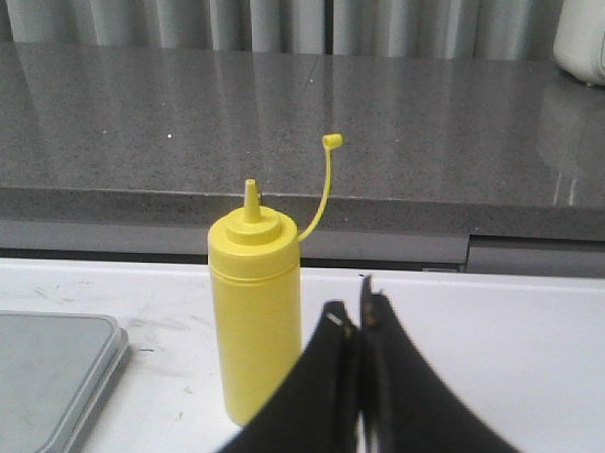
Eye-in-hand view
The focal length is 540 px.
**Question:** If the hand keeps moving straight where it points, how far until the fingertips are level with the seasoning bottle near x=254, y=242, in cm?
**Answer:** Approx. 22 cm

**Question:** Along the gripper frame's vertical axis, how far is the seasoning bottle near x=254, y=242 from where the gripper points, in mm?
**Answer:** 86 mm down

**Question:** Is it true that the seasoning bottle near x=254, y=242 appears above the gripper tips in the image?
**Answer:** Yes

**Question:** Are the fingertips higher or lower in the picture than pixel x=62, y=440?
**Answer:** Higher

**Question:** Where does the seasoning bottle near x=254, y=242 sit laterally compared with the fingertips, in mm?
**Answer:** 66 mm to the left

